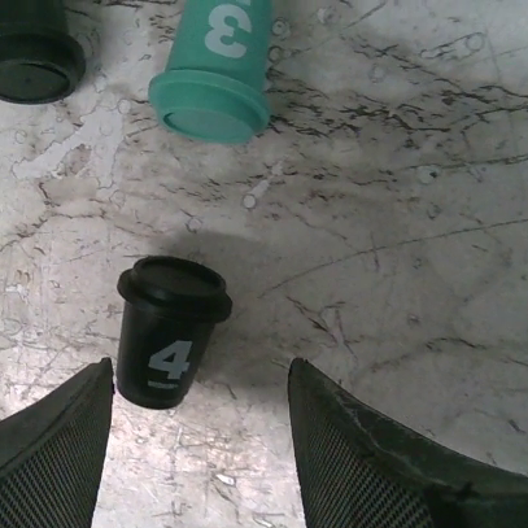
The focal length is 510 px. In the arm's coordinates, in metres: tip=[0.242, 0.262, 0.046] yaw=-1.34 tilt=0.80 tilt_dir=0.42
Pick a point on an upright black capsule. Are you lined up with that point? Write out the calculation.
Upright black capsule: at (166, 331)
Going straight down, the gripper lands at: (196, 368)
Error right in the picture ≈ -0.007 m
Error up in the picture ≈ 0.013 m
Picture right, in the arm's axes = (cos(yaw), sin(yaw)) = (cos(-1.34), sin(-1.34)) = (0.229, -0.973)
Picture up, in the arm's axes = (-sin(yaw), cos(yaw)) = (0.973, 0.229)
Move = error right × picture right + error up × picture up = -0.007 × (0.229, -0.973) + 0.013 × (0.973, 0.229) = (0.011, 0.010) m
Target = tip + move = (0.242, 0.262) + (0.011, 0.010) = (0.253, 0.272) m
Distance to move = √(0.011² + 0.010²) = 0.015 m
Lined up (within 0.02 m)? 0.015 < 0.02, so yes
